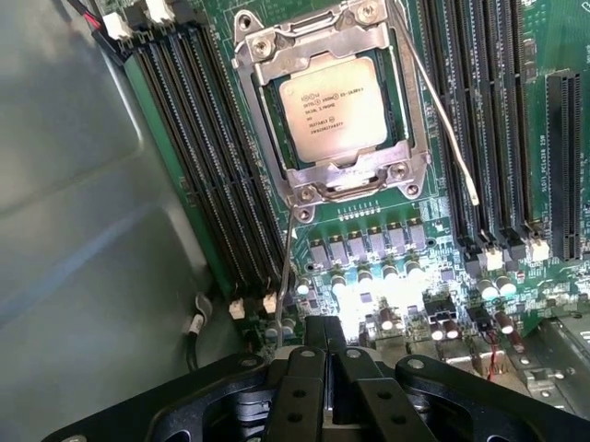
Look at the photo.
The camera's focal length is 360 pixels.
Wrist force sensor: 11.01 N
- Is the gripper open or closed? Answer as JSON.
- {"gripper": "closed"}
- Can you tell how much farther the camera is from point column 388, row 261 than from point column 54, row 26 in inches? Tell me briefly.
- Roughly 2.3 in farther from the camera.
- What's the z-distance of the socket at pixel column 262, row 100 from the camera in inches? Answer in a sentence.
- That's 6.6 in.
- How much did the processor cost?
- Can't tell from the photo.
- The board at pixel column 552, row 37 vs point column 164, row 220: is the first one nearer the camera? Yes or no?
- yes
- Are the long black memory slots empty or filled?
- The long black memory slots are empty.
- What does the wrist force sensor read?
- The wrist force sensor reads 11.01 N.
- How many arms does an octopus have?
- An octopus has eight arms.
